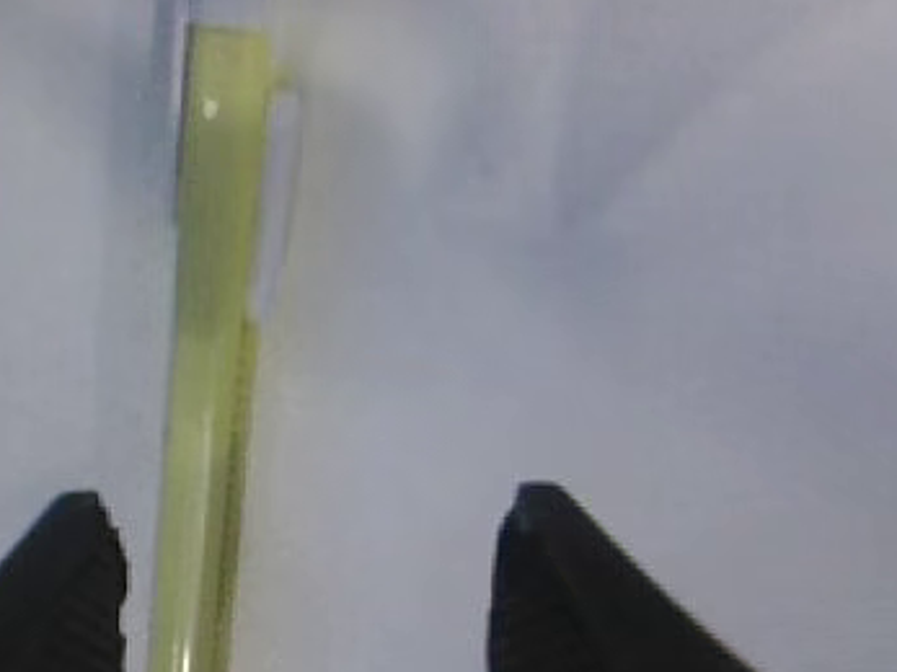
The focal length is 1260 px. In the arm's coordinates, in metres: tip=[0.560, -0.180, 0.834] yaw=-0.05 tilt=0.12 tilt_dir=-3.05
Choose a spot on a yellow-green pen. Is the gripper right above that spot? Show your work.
Yellow-green pen: pixel (236, 102)
Spot straight below the gripper: (327, 325)
Gap right in the image ≈ -0.010 m
Gap up in the image ≈ 0.032 m
Image right, in the arm's axes = (cos(yaw), sin(yaw)) = (cos(-0.05), sin(-0.05)) = (0.999, -0.050)
Image up, in the arm's axes = (-sin(yaw), cos(yaw)) = (0.050, 0.999)
Move = gap right × image right + gap up × image up = -0.010 × (0.999, -0.050) + 0.032 × (0.050, 0.999) = (-0.008, 0.032) m
Target = tip + move = (0.560, -0.180) + (-0.008, 0.032) = (0.552, -0.148) m
Length of the move = √((-0.008)² + 0.032²) = 0.033 m
Lined up (within 0.02 m)? 0.033 ≥ 0.02, so no
